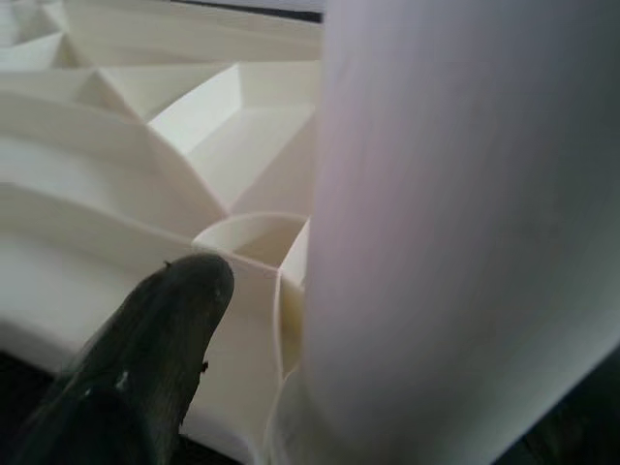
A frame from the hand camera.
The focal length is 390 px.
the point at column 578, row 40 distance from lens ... 3.2 cm
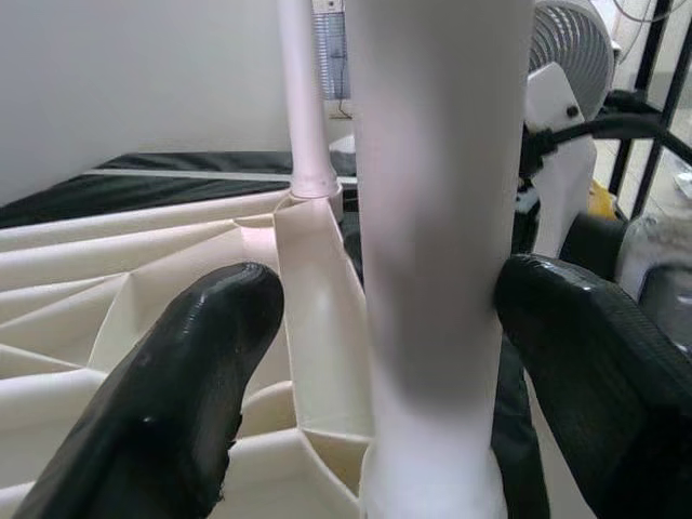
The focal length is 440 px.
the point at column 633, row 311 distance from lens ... 6.7 cm
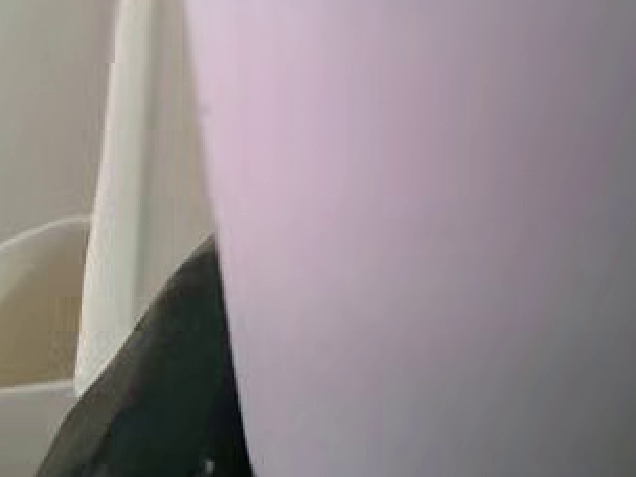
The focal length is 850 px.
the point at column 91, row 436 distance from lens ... 6.3 cm
